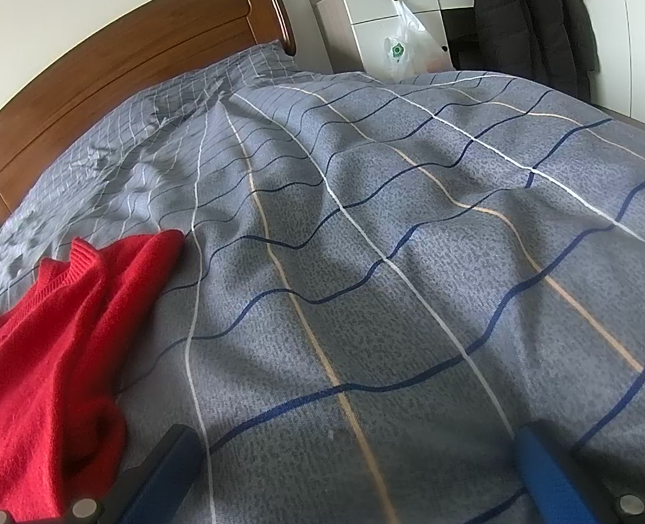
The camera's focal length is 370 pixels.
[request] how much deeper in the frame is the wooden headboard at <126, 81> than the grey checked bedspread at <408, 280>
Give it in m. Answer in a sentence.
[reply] Measured from the camera, the wooden headboard at <126, 81> sits behind the grey checked bedspread at <408, 280> by 1.218 m.
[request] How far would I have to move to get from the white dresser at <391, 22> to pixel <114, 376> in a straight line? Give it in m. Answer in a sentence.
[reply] Taking depth into account, the white dresser at <391, 22> and pixel <114, 376> are 1.532 m apart.
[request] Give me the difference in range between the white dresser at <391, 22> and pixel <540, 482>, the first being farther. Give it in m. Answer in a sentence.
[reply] Along the viewing axis, the white dresser at <391, 22> lies beyond pixel <540, 482> by 1.170 m.
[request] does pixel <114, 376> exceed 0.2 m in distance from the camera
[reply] no
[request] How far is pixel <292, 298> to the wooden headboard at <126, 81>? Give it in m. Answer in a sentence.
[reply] Measured point to point, pixel <292, 298> and the wooden headboard at <126, 81> are 1.720 m apart.
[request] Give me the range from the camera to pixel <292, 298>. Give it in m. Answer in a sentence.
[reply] From where the picture was taken, pixel <292, 298> is about 0.146 m away.
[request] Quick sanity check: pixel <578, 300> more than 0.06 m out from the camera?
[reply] yes
